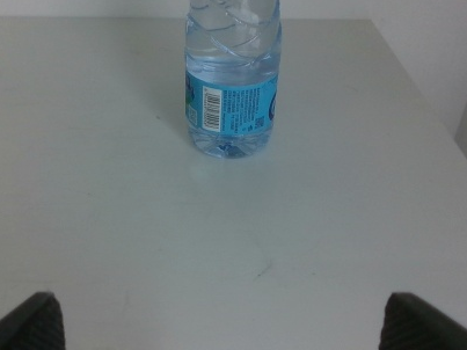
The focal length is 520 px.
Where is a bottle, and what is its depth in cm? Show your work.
Pixel: (234, 27)
Opposite edges: (187, 68), (277, 68)
Size in pixels = 277 - 187 = 90 px
Physical size ~ 5.9 cm
Distance from the camera = focal length * physical size / size in pixels = 520 * 5.9 / 90 = 34.1 cm
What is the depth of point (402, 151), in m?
0.378
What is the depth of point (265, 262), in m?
0.292
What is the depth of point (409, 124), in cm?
40.7
